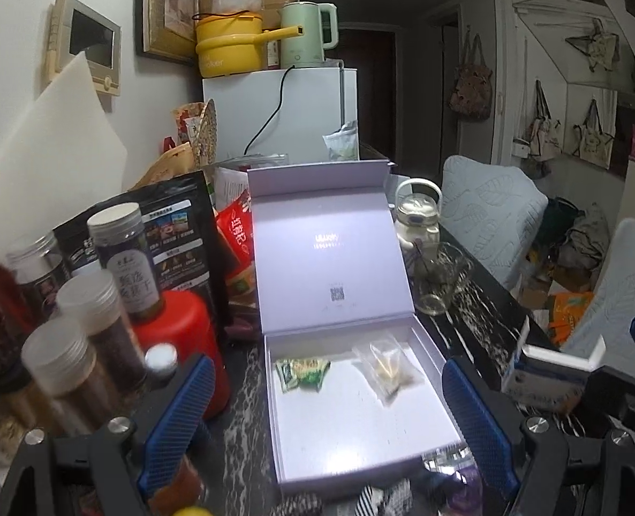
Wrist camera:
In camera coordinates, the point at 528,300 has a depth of 1430 mm.
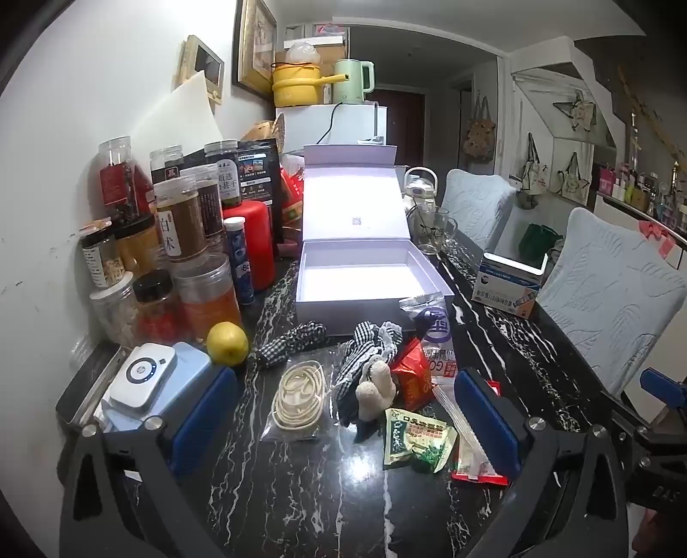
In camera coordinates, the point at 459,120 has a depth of 2552 mm.
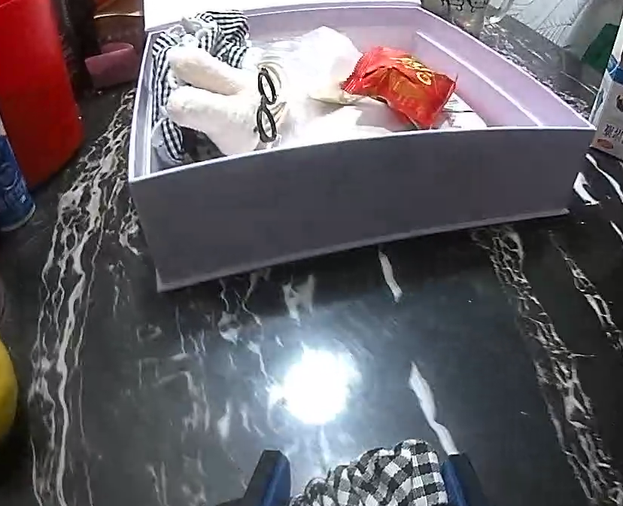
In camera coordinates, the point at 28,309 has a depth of 196 mm.
